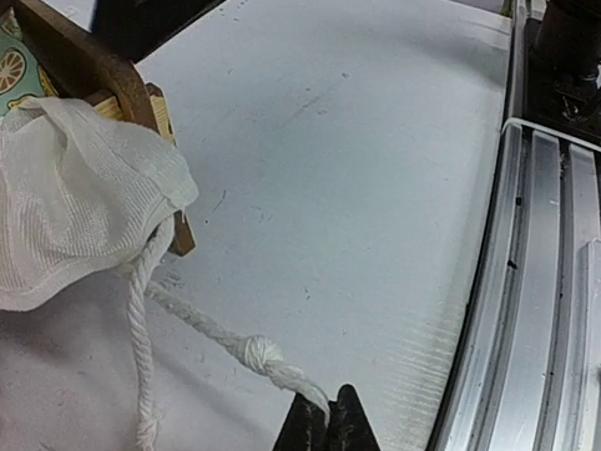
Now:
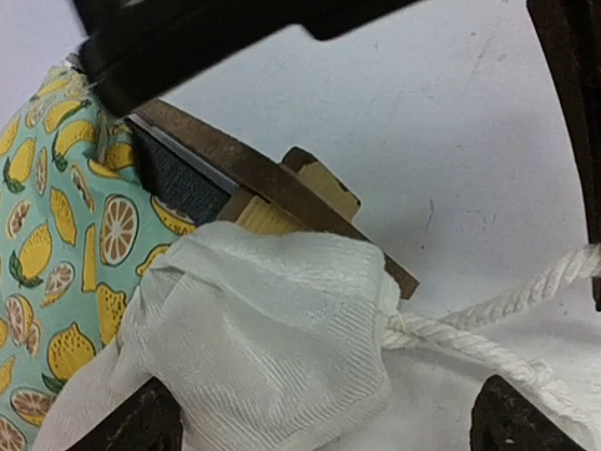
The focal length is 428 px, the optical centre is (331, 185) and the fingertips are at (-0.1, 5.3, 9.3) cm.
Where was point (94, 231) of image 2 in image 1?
out of view
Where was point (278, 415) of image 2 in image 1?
[63, 241]
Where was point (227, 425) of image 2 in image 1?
[23, 237]
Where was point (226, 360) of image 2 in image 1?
[46, 183]
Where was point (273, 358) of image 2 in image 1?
[74, 198]
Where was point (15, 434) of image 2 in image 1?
out of view
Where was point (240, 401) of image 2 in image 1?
[43, 215]
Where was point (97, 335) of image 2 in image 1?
out of view
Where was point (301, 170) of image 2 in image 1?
[151, 95]
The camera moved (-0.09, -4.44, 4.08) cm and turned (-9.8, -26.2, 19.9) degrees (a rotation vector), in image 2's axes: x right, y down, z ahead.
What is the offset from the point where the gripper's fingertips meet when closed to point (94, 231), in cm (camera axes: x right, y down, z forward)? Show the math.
In image 1: out of view, so can't triangulate
Depth ≈ 12.6 cm
Right of the camera ≈ -7.9 cm
Down from the camera ≈ 1.5 cm
Offset = (right, down, depth) - fingertips = (-7.9, 1.5, 12.6) - (-0.1, 5.3, 9.3) = (-7.8, -3.8, 3.3) cm
If I closed now, would that point be between the fingertips? no
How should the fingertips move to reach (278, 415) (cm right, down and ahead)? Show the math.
In image 1: (63, 241)
Lens distortion: noticeable, but triangulation still works here
With the camera's turn undone = (63, 241) rotated by (9.8, 26.2, -19.9) degrees = (303, 208)
Parallax in y = 208 - 415 = -207 px
Pixels from centre = 208 - 185 = 23 px
Depth = (focal length · move down - pixels from centre · move ahead) / parallax = (428 · (-4.44) - 23 · 4.08) / (-207) = (-1900.32 - 93.84) / (-207) = -1994.16 / (-207) = 9.6 cm
Right of the camera ≈ -1.3 cm
Down from the camera ≈ 5.8 cm
Offset = (right, down, depth) - fingertips = (-1.3, 5.8, 9.6) - (-0.1, 5.3, 9.3) = (-1.2, 0.5, 0.3) cm
If I closed now, would that point be between the fingertips? yes
